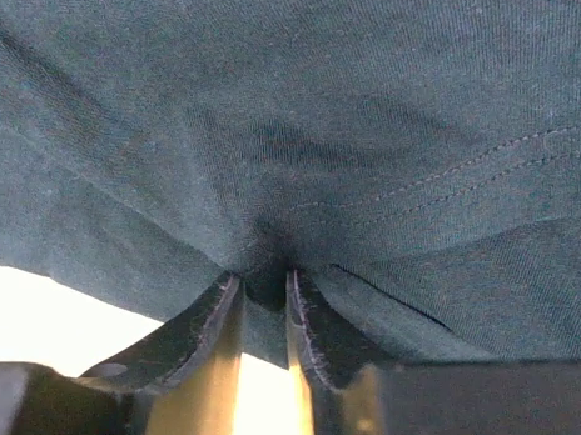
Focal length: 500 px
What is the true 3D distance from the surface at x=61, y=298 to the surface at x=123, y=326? 26 mm
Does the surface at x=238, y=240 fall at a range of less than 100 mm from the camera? Nope
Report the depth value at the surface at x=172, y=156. 129 mm
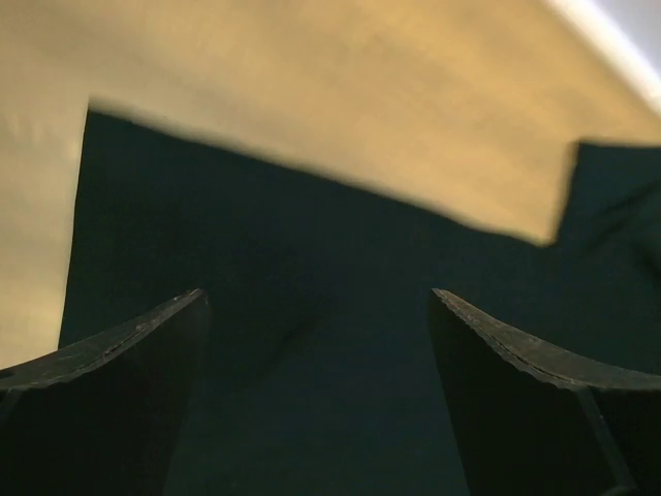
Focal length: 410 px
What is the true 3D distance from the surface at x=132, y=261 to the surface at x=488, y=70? 312 mm
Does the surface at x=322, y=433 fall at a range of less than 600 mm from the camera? Yep
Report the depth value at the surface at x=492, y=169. 349 mm
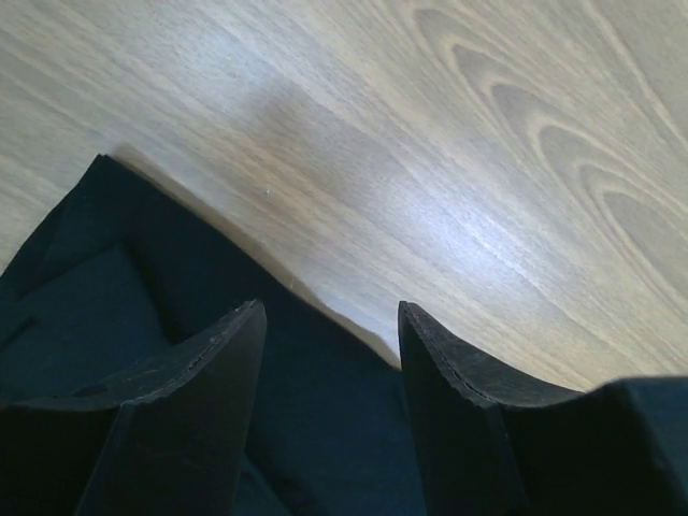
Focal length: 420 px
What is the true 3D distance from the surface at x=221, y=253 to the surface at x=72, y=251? 62 mm
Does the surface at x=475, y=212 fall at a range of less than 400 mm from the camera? Yep
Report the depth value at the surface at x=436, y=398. 92 mm
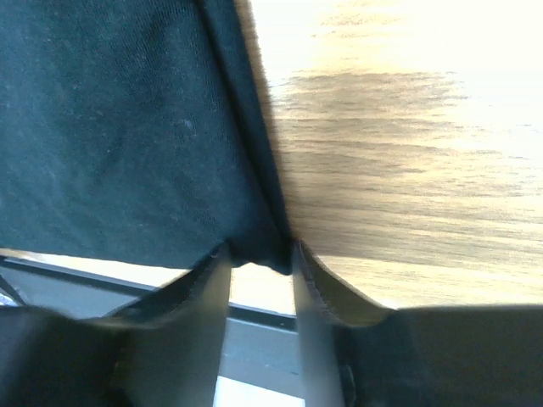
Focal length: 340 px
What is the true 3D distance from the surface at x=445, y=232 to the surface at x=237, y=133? 80 mm
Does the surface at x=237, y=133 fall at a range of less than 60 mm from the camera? Nope
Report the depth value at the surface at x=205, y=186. 118 mm
